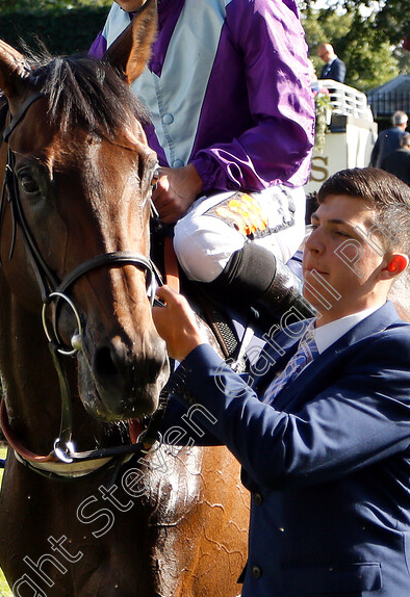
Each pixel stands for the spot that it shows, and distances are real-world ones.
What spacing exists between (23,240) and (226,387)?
2.53 ft

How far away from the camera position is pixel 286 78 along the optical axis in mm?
2770

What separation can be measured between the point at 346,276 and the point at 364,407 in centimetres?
24

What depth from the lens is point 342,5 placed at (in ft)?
89.7

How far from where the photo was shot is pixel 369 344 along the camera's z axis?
1713mm

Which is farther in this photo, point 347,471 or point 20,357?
point 20,357

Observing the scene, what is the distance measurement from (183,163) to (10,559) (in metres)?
1.24

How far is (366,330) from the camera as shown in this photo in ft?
5.74

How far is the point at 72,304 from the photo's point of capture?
6.67ft

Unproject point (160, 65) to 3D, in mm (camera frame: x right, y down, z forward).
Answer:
(-131, -692, 2957)

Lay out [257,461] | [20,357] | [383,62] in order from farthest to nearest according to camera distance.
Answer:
1. [383,62]
2. [20,357]
3. [257,461]

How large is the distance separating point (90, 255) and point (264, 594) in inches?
29.7

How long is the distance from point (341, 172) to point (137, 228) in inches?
19.2

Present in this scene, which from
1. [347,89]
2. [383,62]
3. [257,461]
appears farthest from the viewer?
[383,62]

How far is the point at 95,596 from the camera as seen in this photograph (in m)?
2.32

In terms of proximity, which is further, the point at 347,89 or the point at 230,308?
the point at 347,89

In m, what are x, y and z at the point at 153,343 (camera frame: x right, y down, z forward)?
(-0.10, 0.09, 1.95)

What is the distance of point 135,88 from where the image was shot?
3042 millimetres

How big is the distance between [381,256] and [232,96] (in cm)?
129

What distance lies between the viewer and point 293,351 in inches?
95.2

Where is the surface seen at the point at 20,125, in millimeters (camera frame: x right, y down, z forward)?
(-415, -390, 2257)

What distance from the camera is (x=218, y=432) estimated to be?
5.66ft

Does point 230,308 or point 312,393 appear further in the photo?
point 230,308
